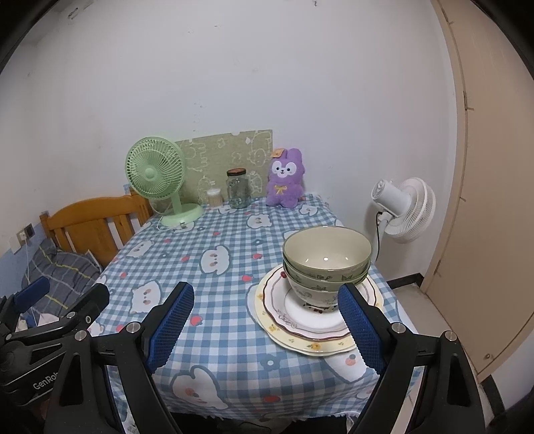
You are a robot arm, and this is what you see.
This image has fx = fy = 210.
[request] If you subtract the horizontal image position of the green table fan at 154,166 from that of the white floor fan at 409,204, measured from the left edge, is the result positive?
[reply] yes
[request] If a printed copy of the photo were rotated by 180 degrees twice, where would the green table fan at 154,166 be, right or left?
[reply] left
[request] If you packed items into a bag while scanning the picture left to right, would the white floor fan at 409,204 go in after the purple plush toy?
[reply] yes
